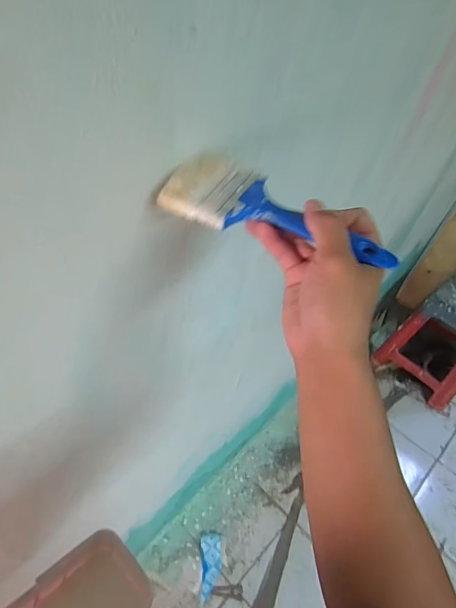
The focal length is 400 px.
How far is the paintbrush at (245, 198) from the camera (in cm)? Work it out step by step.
Edge pixels: (163, 179), (399, 263)
True span across the view ≈ 20.9 cm
Apparent span = sqrt((399 - 163)^2 + (263 - 179)^2) = 251 px
Depth = focal length * true span / apparent span = 400 * 20.9 / 251 = 33.3 cm
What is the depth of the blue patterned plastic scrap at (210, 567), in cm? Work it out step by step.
Edge pixels: (207, 532), (207, 599)
True span across the view ≈ 22.7 cm
Apparent span = 599 - 532 = 67 px
Depth = focal length * true span / apparent span = 400 * 22.7 / 67 = 135.5 cm
